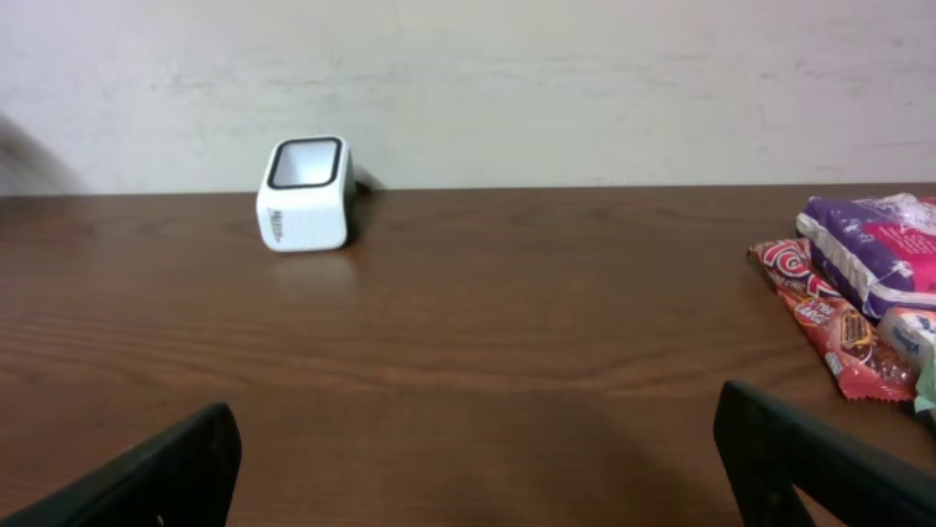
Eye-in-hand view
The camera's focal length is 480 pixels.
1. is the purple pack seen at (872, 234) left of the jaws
No
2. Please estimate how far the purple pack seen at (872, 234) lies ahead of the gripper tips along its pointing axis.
25.9 centimetres
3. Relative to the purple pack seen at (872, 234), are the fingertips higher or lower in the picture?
Lower
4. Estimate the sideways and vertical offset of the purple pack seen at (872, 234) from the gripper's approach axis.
30.5 centimetres right, 5.7 centimetres down
